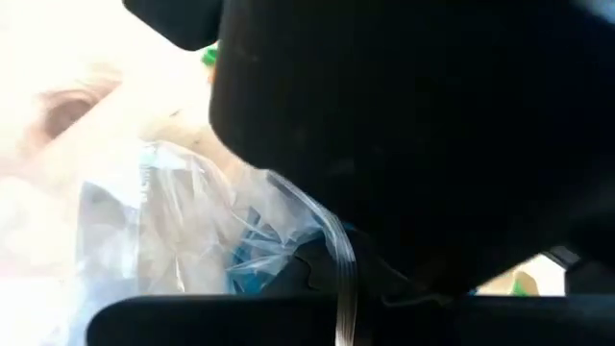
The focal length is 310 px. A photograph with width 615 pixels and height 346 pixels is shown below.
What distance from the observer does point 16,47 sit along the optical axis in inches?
5.47

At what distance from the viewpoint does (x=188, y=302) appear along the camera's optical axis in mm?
34

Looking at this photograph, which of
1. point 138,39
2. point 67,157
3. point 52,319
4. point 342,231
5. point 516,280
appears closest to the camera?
point 342,231

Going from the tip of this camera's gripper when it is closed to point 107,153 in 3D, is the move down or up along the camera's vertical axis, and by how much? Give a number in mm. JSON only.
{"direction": "up", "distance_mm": 29}

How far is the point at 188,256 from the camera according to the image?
13.8cm

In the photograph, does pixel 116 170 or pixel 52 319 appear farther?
pixel 116 170

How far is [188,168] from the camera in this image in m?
0.15

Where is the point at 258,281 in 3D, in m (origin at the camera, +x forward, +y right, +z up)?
(0.134, -0.023, -0.045)

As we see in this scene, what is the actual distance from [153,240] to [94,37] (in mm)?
112

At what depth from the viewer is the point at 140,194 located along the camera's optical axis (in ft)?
0.46

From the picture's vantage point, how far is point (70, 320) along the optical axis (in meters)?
0.11

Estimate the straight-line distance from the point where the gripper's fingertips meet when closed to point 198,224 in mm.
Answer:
71

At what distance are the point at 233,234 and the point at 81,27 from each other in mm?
132

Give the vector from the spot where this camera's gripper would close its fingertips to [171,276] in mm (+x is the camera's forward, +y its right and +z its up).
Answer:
(24, -70, -24)

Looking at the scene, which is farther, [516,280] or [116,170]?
[516,280]

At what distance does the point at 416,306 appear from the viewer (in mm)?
46

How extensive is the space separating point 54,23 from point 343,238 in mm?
176

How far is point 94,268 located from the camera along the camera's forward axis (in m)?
0.12

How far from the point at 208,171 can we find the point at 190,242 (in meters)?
0.04

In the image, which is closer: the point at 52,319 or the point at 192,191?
the point at 52,319

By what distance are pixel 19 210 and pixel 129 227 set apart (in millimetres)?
38

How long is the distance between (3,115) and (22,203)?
3.9 centimetres

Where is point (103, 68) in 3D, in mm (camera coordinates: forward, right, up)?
(156, -105, 54)

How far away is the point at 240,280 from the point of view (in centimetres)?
13.7

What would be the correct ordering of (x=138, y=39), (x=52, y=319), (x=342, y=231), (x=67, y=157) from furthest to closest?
1. (x=138, y=39)
2. (x=67, y=157)
3. (x=52, y=319)
4. (x=342, y=231)

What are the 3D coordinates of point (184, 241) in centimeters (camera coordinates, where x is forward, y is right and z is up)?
(14.0, -5.7, -3.0)

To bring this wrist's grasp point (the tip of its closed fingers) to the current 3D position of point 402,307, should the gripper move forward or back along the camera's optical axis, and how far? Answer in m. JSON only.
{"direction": "back", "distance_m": 0.059}
